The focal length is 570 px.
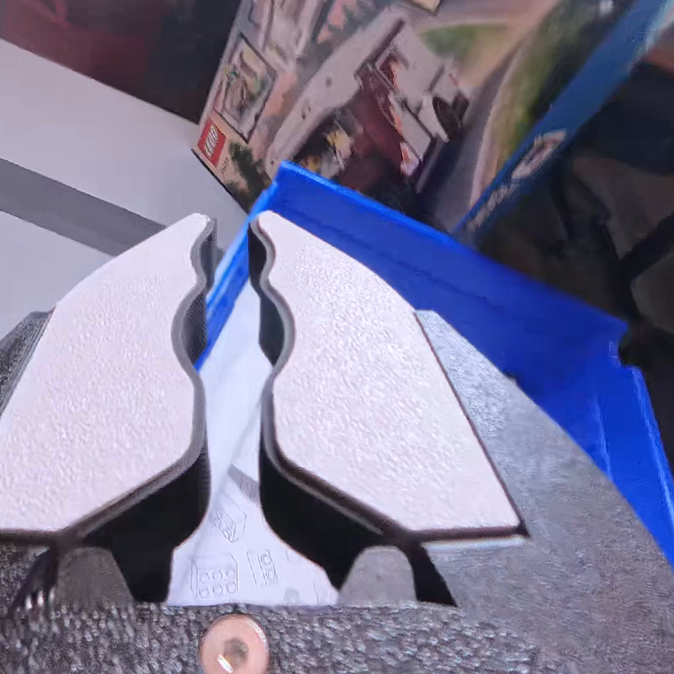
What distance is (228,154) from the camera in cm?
42.1

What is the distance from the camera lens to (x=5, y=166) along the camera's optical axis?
35.2 centimetres

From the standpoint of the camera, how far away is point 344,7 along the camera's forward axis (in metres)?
0.314

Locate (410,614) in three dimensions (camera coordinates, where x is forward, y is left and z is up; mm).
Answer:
(59, -6, -25)

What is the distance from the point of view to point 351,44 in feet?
1.052

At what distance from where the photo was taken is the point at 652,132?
1.798 meters

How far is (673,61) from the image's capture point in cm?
140.7

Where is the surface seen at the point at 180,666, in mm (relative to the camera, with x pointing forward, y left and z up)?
(52, 14, -28)

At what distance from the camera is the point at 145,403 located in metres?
0.077

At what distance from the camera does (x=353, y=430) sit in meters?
0.079

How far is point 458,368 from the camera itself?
9.1 centimetres
